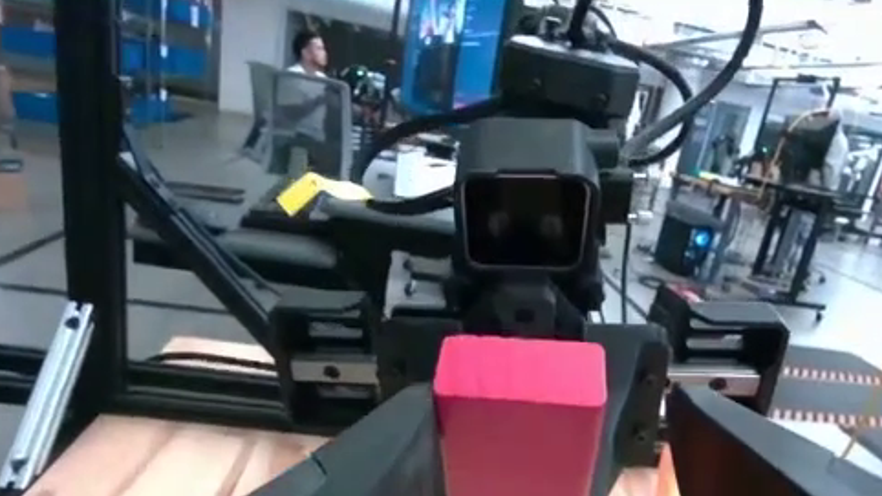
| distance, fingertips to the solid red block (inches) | 0.4 |
